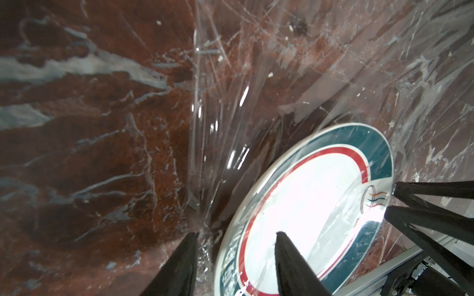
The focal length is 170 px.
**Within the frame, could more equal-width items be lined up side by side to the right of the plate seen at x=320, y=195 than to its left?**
no

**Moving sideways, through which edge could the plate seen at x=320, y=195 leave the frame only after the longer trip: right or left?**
left

